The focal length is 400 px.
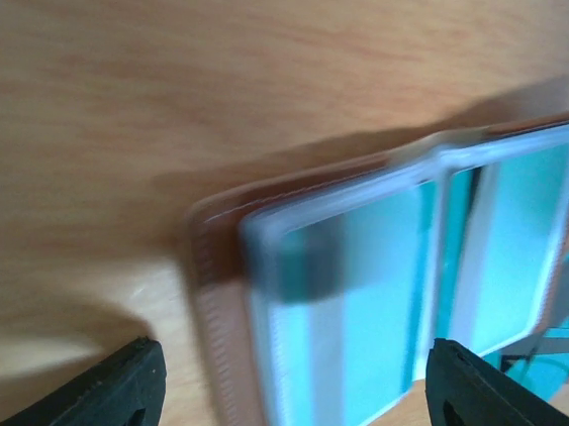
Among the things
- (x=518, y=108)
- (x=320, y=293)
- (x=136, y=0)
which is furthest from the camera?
(x=518, y=108)

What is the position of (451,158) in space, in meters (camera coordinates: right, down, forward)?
(0.045, -0.015, 0.107)

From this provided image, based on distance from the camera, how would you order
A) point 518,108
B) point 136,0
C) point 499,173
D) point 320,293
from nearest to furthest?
point 136,0 < point 320,293 < point 499,173 < point 518,108

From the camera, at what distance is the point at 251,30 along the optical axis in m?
0.08

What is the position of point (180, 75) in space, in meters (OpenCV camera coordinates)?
(-0.021, -0.027, 0.079)

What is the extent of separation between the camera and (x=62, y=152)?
73mm

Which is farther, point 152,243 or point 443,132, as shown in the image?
point 443,132

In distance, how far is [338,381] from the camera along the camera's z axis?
0.11 m

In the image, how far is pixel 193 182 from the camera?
0.289 feet

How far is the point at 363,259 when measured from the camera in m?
0.10

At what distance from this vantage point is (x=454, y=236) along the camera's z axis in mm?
120

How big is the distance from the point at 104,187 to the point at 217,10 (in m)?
0.04

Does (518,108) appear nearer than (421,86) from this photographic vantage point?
No

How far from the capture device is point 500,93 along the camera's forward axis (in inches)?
5.35

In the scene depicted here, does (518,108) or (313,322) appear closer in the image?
(313,322)

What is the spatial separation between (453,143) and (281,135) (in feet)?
0.17

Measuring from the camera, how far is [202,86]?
0.08 meters

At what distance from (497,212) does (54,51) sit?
0.412 feet

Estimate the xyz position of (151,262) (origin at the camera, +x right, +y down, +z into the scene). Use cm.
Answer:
(-3.0, 1.1, 8.9)

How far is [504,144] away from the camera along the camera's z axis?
116mm

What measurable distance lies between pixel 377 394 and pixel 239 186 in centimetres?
8.4

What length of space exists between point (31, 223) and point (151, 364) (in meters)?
0.04

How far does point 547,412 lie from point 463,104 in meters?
0.10
